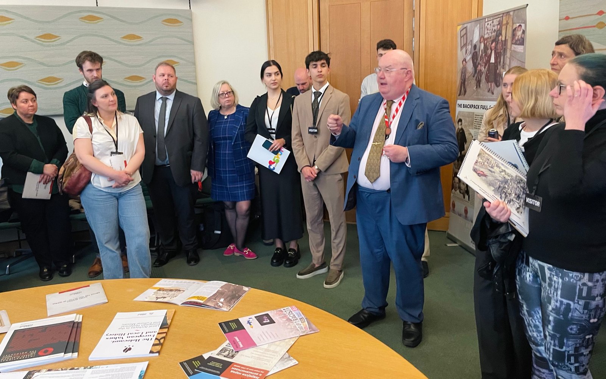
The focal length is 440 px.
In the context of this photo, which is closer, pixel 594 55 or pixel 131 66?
pixel 594 55

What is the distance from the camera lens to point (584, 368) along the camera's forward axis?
158 centimetres

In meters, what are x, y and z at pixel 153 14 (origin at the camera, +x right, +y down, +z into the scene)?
(-1.73, -2.02, 5.03)

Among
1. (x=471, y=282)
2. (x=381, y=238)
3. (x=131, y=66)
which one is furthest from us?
(x=131, y=66)

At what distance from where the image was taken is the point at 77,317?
1524 mm

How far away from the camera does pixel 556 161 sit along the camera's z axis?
143cm

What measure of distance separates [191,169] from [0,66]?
2471 mm

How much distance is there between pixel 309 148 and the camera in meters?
3.52

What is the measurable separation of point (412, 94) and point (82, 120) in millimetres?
2178

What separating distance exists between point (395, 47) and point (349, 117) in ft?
4.08

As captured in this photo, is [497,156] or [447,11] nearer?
[497,156]

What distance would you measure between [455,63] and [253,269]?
9.56 ft

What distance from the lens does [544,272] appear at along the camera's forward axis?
5.17ft

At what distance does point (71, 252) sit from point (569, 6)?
194 inches

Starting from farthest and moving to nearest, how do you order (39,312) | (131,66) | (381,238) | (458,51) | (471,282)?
(131,66) > (458,51) > (471,282) > (381,238) > (39,312)

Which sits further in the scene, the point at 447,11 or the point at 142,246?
the point at 447,11

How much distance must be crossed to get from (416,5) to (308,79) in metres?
1.44

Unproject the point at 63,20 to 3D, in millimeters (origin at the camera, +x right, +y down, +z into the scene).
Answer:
(-2581, -1820, 4695)

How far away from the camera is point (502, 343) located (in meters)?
1.97

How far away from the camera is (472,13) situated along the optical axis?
434 cm

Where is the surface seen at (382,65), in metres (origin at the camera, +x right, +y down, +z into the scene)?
(0.43, -0.68, 2.38)

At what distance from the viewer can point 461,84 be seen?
13.6 feet

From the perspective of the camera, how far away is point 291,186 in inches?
154
